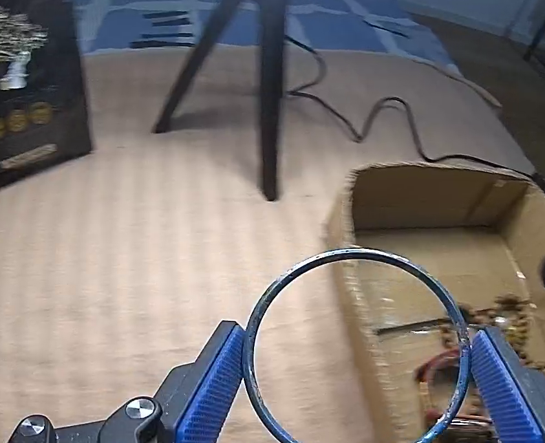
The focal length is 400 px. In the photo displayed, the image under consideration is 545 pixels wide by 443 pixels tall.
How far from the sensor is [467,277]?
0.271 meters

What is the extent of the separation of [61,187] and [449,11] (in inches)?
74.11

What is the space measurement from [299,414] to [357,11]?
635 mm

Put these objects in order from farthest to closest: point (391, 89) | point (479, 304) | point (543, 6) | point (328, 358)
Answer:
point (543, 6)
point (391, 89)
point (479, 304)
point (328, 358)

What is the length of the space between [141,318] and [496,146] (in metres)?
0.408

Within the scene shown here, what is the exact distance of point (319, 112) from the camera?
38.2cm

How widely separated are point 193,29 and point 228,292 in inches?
15.10

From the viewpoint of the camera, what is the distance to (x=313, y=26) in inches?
21.02

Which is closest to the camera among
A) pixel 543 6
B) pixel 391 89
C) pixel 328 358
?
pixel 328 358

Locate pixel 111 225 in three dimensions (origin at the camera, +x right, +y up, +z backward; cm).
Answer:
(-11.6, -0.2, -27.0)

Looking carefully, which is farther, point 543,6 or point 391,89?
point 543,6

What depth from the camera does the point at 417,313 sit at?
247mm

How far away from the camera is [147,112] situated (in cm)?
34.8

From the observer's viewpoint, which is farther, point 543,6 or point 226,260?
point 543,6

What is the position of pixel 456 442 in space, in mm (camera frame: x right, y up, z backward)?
(104, -134, -194)

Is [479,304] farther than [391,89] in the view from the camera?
No

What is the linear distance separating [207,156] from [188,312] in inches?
5.45

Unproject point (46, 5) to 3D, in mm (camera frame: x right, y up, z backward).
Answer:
(-169, 147, -218)

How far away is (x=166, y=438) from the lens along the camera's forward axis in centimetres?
7.3

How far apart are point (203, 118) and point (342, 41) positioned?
272mm

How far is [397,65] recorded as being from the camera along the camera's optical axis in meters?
0.475

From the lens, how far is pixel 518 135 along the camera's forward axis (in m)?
1.082

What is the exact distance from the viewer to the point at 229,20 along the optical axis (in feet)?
0.872
